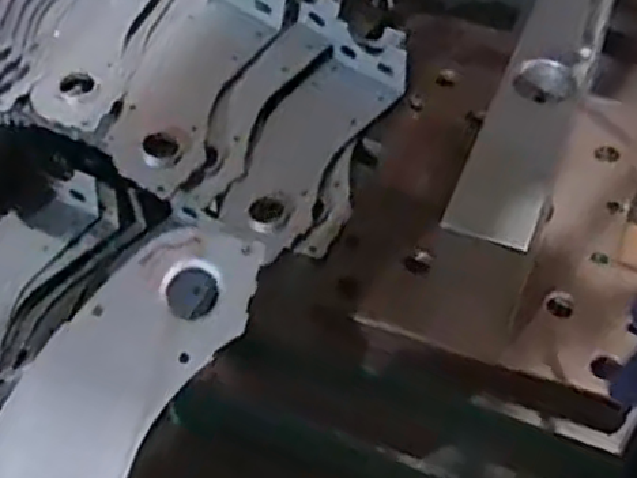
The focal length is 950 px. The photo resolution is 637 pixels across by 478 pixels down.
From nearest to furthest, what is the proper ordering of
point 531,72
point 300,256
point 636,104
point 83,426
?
point 83,426, point 531,72, point 300,256, point 636,104

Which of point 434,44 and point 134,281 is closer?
point 134,281

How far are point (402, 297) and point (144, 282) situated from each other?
0.540ft

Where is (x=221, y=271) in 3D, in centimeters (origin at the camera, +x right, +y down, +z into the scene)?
(-4.1, 1.4, 39.8)

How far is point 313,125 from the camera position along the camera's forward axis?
2.012 feet

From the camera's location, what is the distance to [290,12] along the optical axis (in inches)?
25.66

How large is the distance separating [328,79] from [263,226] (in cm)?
13.4

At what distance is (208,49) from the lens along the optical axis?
633 millimetres

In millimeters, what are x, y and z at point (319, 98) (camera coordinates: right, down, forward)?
(1, -92, 628)

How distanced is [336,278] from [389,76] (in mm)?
178

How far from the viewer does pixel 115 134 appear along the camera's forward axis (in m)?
0.57

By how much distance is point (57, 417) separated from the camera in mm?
376

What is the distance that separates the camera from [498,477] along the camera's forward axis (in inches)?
20.51

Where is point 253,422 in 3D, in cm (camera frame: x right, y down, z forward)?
(-3.8, 10.8, 55.3)

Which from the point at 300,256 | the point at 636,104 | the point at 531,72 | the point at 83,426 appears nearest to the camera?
the point at 83,426

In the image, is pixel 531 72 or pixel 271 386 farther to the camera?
pixel 271 386

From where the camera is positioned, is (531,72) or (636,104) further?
(636,104)

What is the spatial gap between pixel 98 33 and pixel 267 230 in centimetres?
17.3

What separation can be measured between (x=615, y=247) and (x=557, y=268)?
41 mm

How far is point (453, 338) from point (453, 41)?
10.41 inches

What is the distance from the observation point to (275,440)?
55.0cm

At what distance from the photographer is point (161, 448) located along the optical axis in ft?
1.80

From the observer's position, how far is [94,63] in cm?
58.8
